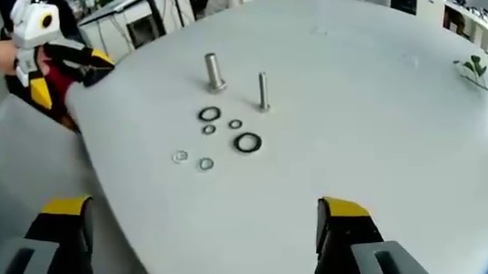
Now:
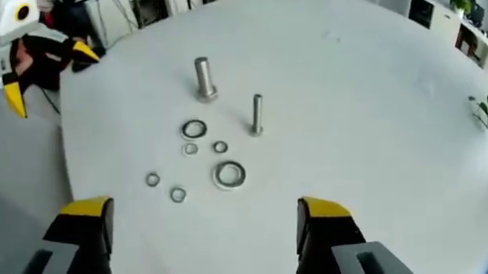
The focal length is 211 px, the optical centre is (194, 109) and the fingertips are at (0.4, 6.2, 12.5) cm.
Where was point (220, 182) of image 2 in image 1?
[239, 150]
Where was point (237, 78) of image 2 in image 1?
[241, 72]
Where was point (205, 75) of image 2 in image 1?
[214, 69]
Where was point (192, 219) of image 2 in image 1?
[218, 184]
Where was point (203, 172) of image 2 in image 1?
[223, 144]
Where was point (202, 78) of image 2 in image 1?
[212, 72]
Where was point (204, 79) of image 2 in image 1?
[213, 72]
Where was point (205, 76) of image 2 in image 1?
[214, 70]
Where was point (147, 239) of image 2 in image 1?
[179, 206]
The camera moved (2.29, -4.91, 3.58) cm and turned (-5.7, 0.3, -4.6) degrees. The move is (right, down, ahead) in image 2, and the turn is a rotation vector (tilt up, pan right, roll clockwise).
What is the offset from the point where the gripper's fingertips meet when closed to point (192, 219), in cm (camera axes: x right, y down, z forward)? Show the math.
In image 1: (218, 184)
Lens distortion: too large to triangulate
Depth ≈ 18.8 cm
Right of the camera ≈ -0.3 cm
Down from the camera ≈ 10.9 cm
From the fingertips = (right, down, depth) − fingertips = (-0.3, 10.9, 18.8) − (0.4, 6.2, 12.5) = (-0.7, 4.7, 6.3) cm
Between the fingers? no
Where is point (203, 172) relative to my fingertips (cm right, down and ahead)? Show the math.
In image 1: (223, 144)
Lens distortion: small
Corrected for the turn = (223, 144) rotated by (5.7, -0.3, 4.6) degrees = (220, 125)
Disparity in y = 125 − 172 = -47 px
Pixels from centre = 125 − 109 = 16 px
Depth = (focal length × move down − pixels from centre × move ahead) / disparity = (211 × (-4.91) − 16 × 3.58) / (-47) = (-1036.01 − 57.28) / (-47) = -1093.29 / (-47) = 23.3 cm
Right of the camera ≈ 1.0 cm
Down from the camera ≈ 7.2 cm
From the fingertips = (right, down, depth) − fingertips = (1.0, 7.2, 23.3) − (0.4, 6.2, 12.5) = (0.6, 1.0, 10.8) cm
Between the fingers? no
